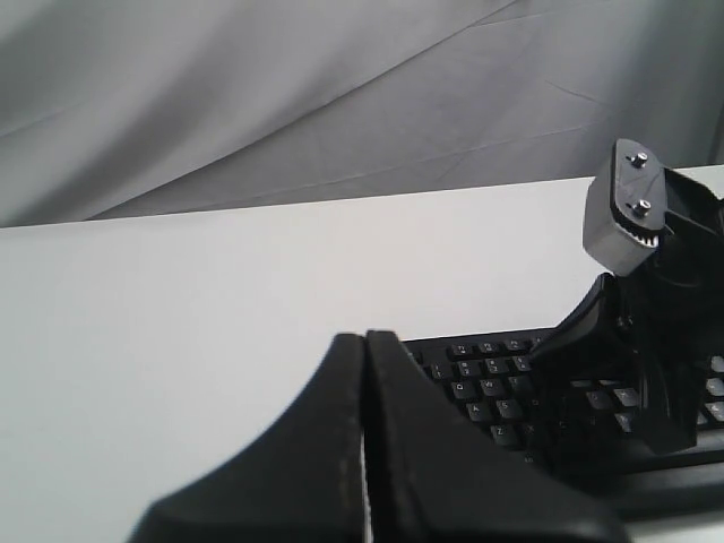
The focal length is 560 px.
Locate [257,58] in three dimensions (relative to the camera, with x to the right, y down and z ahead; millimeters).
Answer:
(-161, -295, 876)

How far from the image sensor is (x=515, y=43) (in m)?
0.970

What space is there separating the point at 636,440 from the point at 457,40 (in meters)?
0.773

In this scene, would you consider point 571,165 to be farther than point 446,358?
Yes

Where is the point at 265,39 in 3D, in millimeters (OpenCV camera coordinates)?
(-146, -319, 862)

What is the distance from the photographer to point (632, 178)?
0.252m

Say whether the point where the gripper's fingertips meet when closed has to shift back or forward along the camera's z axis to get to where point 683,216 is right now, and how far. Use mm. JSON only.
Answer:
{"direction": "forward", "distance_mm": 134}

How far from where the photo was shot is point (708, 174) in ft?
2.211

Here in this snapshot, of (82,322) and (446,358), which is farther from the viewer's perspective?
(82,322)

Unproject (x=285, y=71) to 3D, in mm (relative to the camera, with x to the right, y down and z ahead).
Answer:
(-119, -281, 898)

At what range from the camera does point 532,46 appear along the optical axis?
97.6cm

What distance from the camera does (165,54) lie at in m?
0.835

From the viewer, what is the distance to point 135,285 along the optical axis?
51.4 centimetres

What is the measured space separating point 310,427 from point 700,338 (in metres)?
0.248

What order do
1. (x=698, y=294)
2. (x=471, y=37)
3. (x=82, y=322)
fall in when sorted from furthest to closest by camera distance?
1. (x=471, y=37)
2. (x=82, y=322)
3. (x=698, y=294)

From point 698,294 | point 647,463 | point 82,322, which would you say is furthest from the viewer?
point 82,322

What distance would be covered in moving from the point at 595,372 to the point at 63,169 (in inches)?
32.74

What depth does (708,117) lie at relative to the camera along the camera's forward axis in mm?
1048

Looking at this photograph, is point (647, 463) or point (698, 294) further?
point (647, 463)

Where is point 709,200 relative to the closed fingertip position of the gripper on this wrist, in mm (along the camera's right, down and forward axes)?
(168, -54, 154)

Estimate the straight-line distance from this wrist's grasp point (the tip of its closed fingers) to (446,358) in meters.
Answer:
0.264

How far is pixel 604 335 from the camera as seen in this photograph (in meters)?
0.300

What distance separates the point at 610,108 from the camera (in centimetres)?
104.3

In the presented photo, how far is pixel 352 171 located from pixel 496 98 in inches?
11.43

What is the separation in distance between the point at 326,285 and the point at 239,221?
0.512ft

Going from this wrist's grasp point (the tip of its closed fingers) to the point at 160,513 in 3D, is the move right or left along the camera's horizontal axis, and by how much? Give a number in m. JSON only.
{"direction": "left", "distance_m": 0.021}

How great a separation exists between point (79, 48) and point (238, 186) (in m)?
0.316
